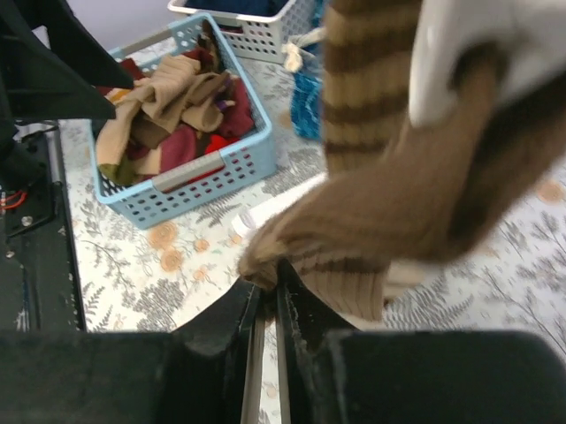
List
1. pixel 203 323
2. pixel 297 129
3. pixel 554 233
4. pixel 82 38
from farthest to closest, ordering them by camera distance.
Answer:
1. pixel 297 129
2. pixel 554 233
3. pixel 82 38
4. pixel 203 323

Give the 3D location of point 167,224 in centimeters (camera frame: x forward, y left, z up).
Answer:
(47.9, 14.6, -1.6)

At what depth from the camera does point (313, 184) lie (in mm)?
452

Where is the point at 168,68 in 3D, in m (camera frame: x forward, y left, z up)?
(0.468, 0.141, 0.177)

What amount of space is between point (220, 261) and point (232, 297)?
34.6cm

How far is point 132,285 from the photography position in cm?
44.1

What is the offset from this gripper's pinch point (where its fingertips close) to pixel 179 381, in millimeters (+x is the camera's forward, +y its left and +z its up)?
(-108, 6, 2)

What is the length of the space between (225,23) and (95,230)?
0.354m

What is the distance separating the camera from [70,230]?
0.512m

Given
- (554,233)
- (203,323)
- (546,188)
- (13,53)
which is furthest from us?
(546,188)

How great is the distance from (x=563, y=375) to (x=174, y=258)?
0.448m

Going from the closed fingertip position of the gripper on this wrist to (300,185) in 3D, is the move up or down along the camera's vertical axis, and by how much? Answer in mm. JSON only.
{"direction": "up", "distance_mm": 52}

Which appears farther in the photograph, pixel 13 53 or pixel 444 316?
pixel 444 316

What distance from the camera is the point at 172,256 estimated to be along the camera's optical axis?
45.3cm

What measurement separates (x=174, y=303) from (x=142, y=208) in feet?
0.382

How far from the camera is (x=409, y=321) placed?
1.208ft

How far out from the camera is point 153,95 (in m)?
0.454

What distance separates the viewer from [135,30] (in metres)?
0.753

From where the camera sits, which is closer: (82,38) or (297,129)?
(82,38)

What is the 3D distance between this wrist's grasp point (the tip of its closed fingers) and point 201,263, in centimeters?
30.9

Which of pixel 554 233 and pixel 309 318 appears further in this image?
pixel 554 233

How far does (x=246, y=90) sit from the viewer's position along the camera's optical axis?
0.477 m

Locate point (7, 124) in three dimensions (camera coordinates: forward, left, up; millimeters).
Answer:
(480, 355, 112)

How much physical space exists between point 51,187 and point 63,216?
0.211 feet

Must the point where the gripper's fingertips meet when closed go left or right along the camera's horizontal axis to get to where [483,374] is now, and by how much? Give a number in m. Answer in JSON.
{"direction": "right", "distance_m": 0.022}

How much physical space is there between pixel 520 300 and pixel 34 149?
0.682 m

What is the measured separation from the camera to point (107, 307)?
0.432m
